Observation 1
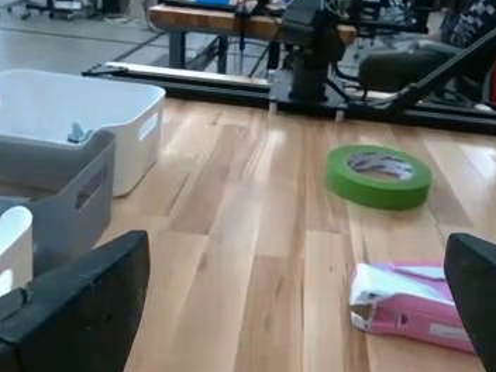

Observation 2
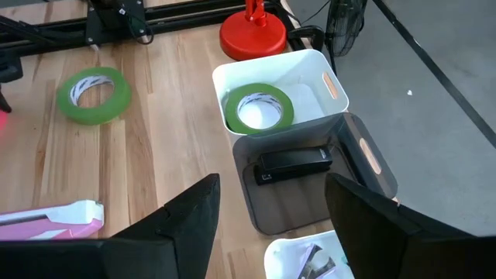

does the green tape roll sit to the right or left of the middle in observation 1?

right

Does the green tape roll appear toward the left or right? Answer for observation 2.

left

